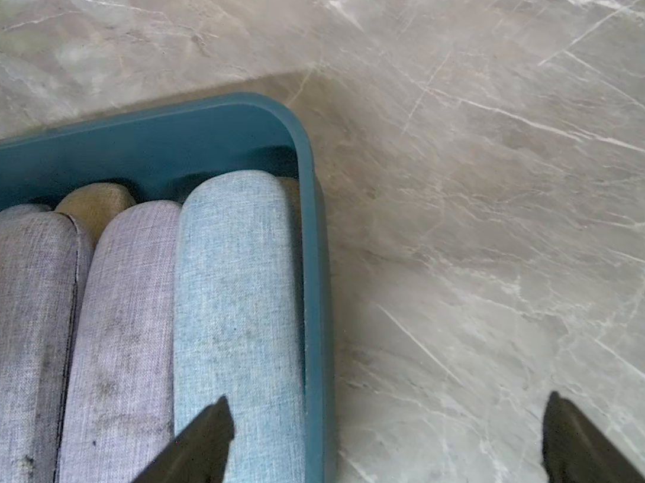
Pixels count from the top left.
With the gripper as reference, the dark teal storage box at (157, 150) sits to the left.
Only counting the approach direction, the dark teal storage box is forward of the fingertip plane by 185 mm.
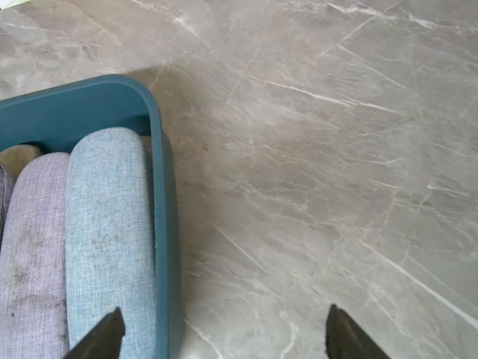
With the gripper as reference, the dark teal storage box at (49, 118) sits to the left.
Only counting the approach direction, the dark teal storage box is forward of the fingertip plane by 181 mm.
